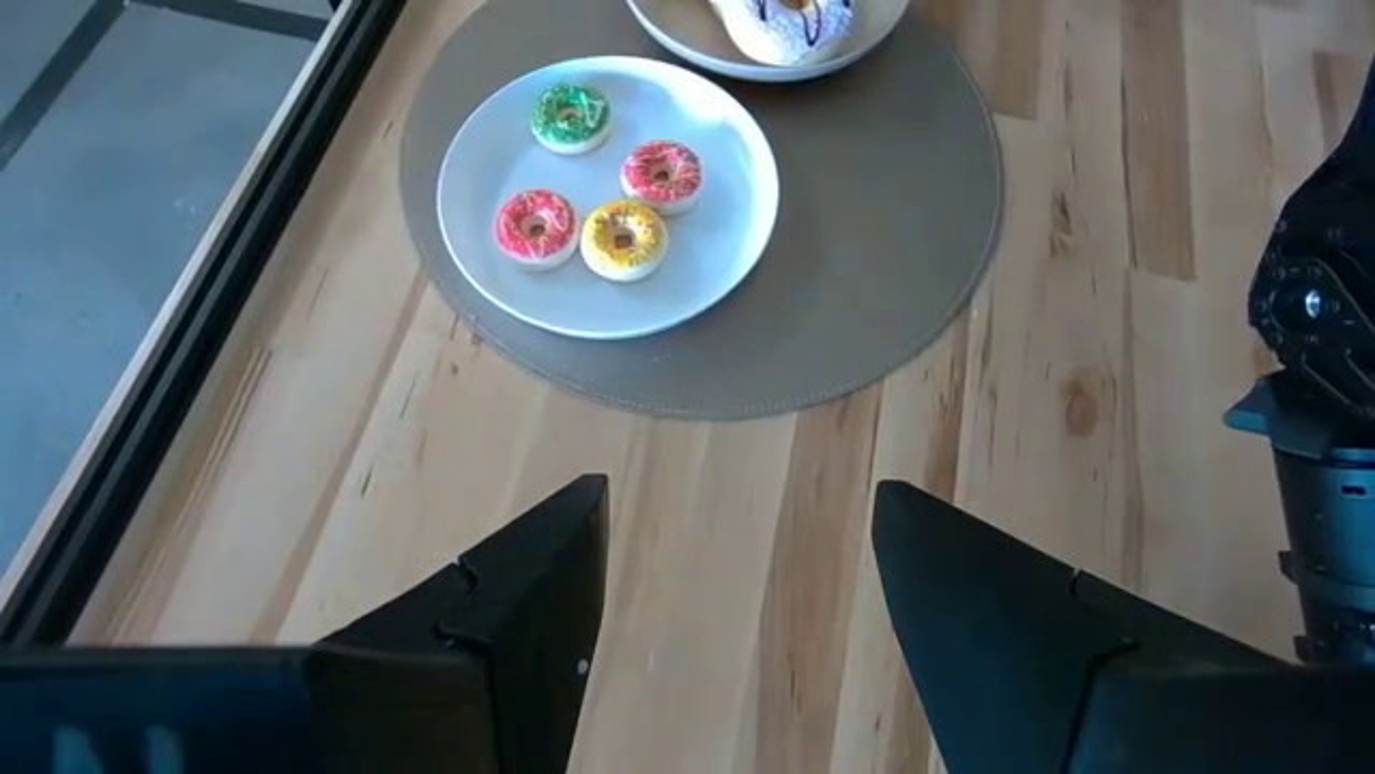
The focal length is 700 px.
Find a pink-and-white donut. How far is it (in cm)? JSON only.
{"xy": [660, 170], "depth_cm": 42.3}
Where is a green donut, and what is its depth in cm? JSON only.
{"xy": [570, 117], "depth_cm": 43.7}
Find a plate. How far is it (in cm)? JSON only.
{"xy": [671, 106], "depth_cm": 45.2}
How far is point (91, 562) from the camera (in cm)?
34.9
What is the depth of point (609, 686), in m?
0.344
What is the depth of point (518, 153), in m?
0.442
